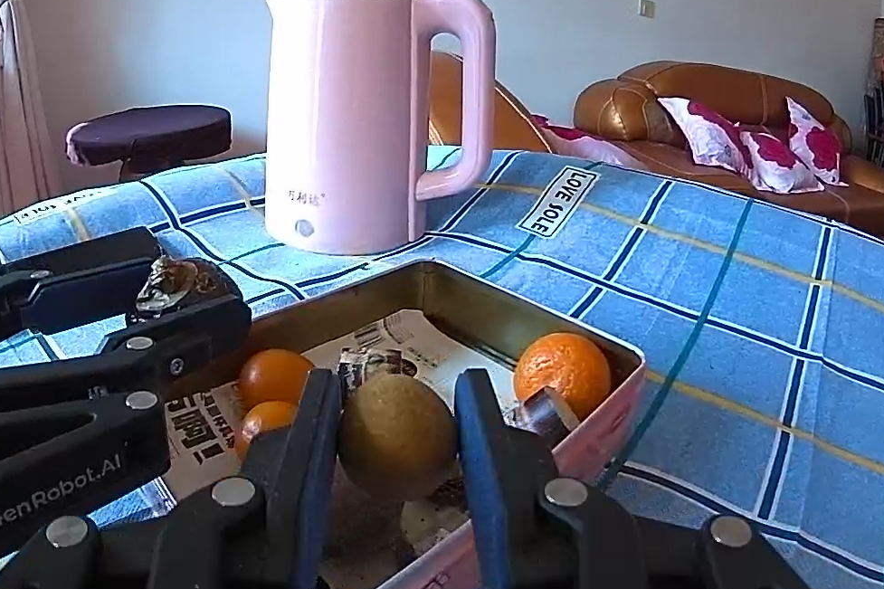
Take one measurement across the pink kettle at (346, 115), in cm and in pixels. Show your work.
Actual span ~ 17.6 cm
Opposite edges: (268, 114), (492, 118)
Span in the image = sqrt((492 - 268)**2 + (118 - 114)**2) = 224 px
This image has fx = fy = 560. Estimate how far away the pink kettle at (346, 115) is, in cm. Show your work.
Depth = focal length * actual span / span in the image = 560 * 17.6 / 224 = 44.0 cm
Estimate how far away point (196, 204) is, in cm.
47.0
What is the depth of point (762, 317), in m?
0.319
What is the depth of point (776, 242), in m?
0.365
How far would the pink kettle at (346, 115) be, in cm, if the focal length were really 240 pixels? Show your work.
Depth = focal length * actual span / span in the image = 240 * 17.6 / 224 = 18.9 cm
